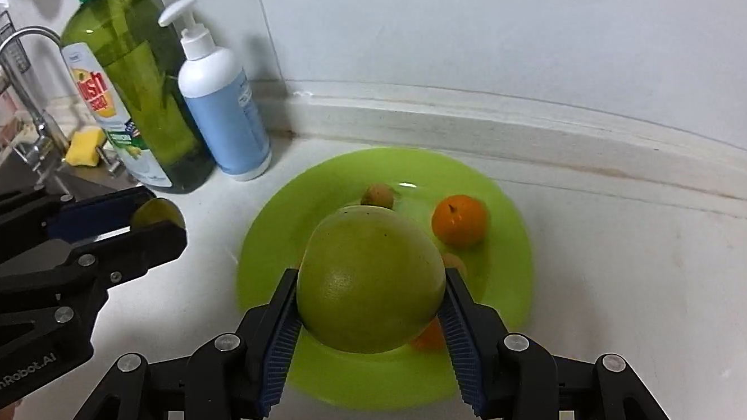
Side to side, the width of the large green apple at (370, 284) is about 0.047m.
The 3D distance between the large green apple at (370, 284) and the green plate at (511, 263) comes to 0.176m.
